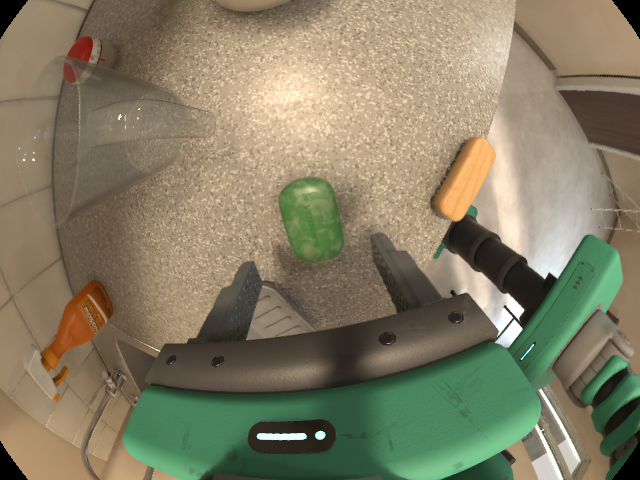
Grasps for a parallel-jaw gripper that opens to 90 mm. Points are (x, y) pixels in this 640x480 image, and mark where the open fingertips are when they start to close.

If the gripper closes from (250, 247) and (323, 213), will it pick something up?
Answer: No

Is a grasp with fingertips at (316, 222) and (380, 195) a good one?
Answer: No

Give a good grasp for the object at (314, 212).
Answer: [[275, 226], [348, 208]]

